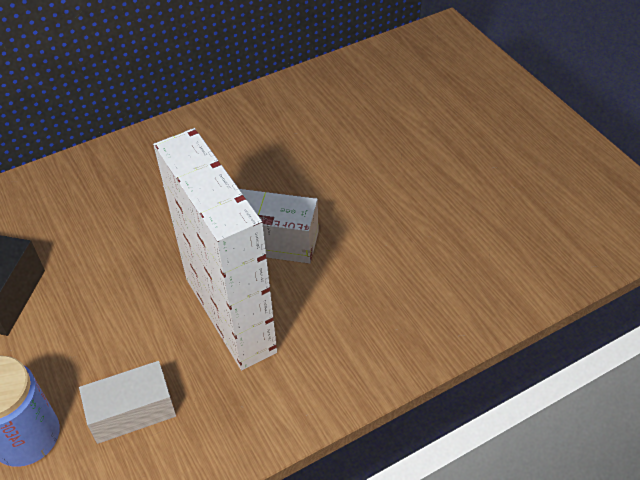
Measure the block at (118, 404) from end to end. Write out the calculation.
Actual size ≈ 10.4 cm
Opposite edges: (85, 416), (167, 389)
Size in the image = √((167 − 85)² + (416 − 389)²) = 86 px
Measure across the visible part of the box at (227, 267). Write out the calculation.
Actual size ≈ 32.8 cm
Opposite edges: (193, 128), (252, 364)
Size in the image = √((252 − 193)² + (364 − 128)²) = 243 px
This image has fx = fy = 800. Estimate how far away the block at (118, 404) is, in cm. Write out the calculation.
Depth = focal length × actual size ÷ size in the image = 800 × 10.4 ÷ 86 = 96.7 cm
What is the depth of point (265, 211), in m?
1.183
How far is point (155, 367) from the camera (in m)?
1.044
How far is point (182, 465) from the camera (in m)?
1.012
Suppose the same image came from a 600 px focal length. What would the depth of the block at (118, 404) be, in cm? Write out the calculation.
Depth = focal length × actual size ÷ size in the image = 600 × 10.4 ÷ 86 = 72.6 cm
